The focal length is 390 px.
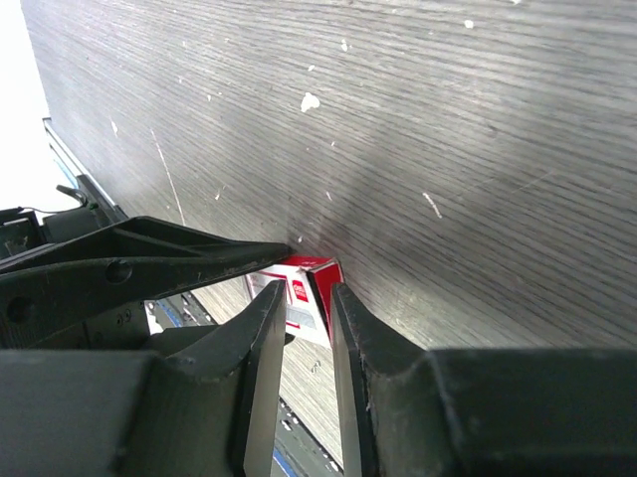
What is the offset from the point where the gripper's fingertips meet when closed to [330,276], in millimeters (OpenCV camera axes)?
(10, -3, 18)

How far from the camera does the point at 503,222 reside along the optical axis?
4.27 inches

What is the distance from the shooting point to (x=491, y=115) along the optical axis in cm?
10.2

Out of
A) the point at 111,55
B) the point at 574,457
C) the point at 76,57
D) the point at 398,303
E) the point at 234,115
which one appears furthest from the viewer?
the point at 76,57

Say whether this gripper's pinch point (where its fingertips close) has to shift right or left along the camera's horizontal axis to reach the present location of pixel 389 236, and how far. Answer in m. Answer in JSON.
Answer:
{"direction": "right", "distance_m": 0.030}

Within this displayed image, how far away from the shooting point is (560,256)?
9.9 centimetres

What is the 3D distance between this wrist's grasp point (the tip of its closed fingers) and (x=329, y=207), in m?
0.036

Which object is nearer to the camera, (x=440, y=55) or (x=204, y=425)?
(x=204, y=425)

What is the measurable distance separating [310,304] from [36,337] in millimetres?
98

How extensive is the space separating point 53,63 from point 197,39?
0.389 m

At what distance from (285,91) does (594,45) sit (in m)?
0.109

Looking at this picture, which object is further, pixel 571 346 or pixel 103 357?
pixel 571 346

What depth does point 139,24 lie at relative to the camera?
250mm

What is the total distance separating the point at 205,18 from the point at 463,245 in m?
0.165

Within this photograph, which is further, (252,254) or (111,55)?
(111,55)

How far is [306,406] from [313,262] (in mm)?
111

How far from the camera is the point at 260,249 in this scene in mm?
180

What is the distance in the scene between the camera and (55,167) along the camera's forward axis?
697 mm

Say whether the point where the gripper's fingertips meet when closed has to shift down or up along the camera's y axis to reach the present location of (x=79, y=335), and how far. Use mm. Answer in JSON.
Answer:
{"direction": "down", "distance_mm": 19}

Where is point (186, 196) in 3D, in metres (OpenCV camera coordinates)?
(-0.090, -0.033, 0.276)

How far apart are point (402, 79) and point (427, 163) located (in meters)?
0.027

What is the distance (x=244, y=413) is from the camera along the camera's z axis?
0.206 ft

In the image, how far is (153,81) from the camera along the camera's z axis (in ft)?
0.853

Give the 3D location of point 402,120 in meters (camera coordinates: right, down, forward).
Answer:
(0.028, -0.039, 0.123)

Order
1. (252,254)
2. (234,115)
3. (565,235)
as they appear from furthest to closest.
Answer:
1. (234,115)
2. (252,254)
3. (565,235)

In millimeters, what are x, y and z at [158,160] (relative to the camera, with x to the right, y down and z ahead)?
(-118, -63, 297)

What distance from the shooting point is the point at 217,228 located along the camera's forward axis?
25.3 cm
